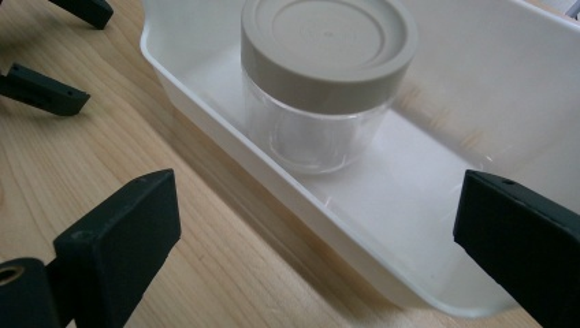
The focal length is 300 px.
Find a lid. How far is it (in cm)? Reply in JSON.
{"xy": [328, 49], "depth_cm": 13.1}
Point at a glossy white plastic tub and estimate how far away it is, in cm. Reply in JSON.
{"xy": [484, 115], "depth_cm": 19.3}
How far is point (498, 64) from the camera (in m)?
0.175
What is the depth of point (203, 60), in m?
0.225
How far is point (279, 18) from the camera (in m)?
0.138
